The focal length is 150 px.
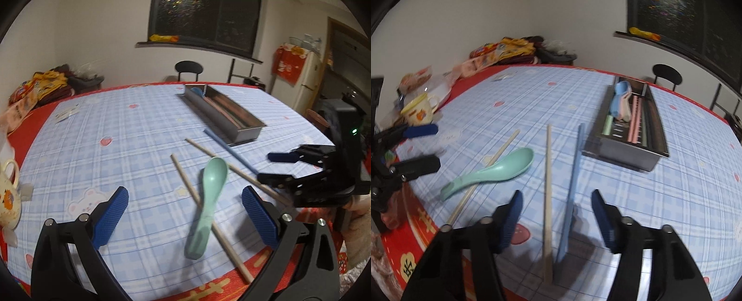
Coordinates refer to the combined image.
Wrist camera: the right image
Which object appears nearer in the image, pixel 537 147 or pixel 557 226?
pixel 557 226

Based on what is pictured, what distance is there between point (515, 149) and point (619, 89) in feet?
0.884

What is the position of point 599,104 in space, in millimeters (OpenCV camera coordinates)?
(93, -100, 297)

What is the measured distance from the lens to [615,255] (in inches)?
4.24

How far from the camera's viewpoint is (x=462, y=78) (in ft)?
1.950

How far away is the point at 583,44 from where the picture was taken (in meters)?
0.992

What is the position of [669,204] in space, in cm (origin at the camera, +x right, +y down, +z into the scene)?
(14.4, 6.8, 13.5)

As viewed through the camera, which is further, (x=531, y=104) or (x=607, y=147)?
(x=531, y=104)

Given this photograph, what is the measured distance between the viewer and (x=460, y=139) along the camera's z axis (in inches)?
9.40

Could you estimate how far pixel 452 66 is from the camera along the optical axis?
584 mm

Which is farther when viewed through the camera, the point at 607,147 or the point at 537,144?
the point at 537,144

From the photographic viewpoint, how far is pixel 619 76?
333 millimetres

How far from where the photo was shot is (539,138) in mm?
227

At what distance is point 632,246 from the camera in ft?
0.168

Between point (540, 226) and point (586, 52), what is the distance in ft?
4.299

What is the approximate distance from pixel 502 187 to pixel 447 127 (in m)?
0.244

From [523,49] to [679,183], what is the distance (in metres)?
1.031

